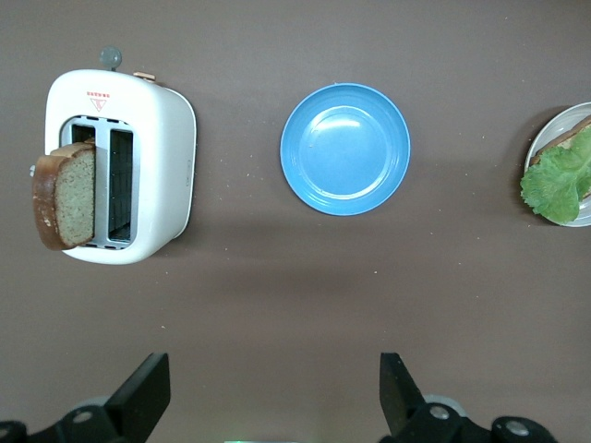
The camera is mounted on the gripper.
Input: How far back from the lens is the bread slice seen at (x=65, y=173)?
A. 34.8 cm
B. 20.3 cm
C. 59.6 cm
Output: A
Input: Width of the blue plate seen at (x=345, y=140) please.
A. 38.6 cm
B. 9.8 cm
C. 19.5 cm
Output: C
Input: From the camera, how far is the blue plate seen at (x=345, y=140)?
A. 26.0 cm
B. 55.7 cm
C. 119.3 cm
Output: B
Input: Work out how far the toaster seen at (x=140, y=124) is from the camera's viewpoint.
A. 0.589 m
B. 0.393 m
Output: B
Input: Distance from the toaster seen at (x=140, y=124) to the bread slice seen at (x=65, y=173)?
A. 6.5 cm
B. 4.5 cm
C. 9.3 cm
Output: C
